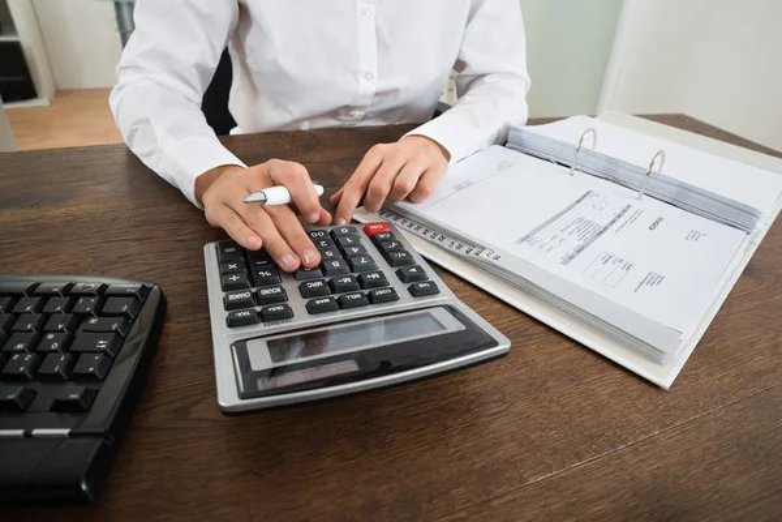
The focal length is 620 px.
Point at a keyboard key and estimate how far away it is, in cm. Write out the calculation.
Position in the image: (97, 343)
Opposite edges: (73, 343), (121, 345)
Size in pixels = √((121 − 73)² + (345 − 343)²) = 48 px
Real size ≈ 2.6 cm
Distance from the camera = focal length × real size / size in pixels = 620 × 2.6 / 48 = 33.6 cm
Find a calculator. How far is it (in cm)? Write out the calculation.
Position in the image: (334, 321)
Opposite edges: (211, 324), (498, 332)
Size in pixels = √((498 − 211)² + (332 − 324)²) = 287 px
Real size ≈ 17.0 cm
Distance from the camera = focal length × real size / size in pixels = 620 × 17.0 / 287 = 36.7 cm
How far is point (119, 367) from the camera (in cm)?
32.6
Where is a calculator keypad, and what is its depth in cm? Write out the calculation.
Position in the image: (319, 282)
Opposite edges: (226, 290), (417, 266)
Size in pixels = √((417 − 226)² + (290 − 266)²) = 193 px
Real size ≈ 12.5 cm
Distance from the camera = focal length × real size / size in pixels = 620 × 12.5 / 193 = 40.2 cm
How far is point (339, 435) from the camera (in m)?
0.323
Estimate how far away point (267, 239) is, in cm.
42.2
